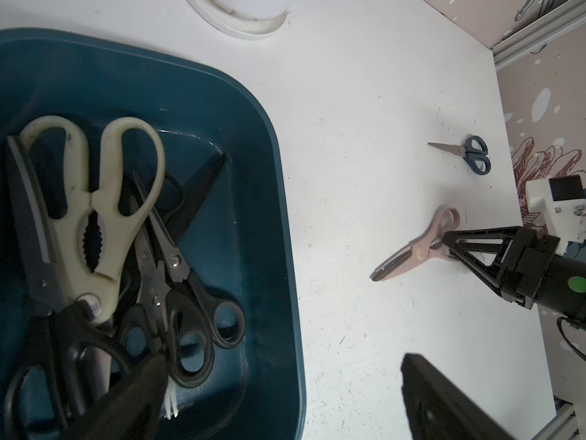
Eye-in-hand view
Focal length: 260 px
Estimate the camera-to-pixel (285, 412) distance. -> approx. 17 cm
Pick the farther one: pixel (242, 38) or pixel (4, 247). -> pixel (242, 38)
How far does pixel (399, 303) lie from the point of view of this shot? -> approx. 32 cm
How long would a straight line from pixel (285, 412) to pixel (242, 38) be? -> approx. 30 cm
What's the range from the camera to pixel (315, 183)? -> approx. 28 cm
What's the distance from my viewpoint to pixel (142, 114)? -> approx. 18 cm
